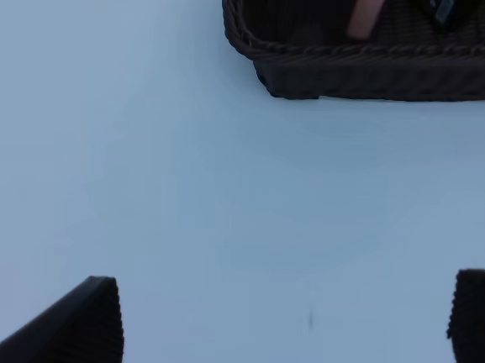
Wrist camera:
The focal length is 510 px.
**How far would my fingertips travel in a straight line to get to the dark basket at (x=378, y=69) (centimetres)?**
27.3

